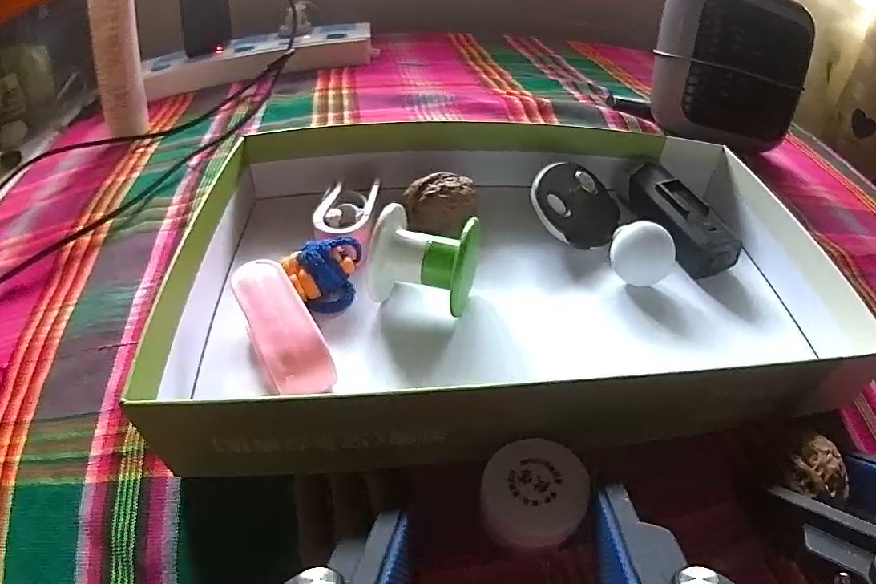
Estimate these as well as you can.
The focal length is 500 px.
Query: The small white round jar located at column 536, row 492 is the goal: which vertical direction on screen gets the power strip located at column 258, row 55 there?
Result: down
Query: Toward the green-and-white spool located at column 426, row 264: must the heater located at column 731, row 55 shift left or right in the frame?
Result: left
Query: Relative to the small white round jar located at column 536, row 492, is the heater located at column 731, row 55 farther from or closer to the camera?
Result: farther
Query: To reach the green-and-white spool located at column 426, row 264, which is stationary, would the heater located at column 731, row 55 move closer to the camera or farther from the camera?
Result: closer
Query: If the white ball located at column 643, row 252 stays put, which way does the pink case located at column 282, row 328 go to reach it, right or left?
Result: right
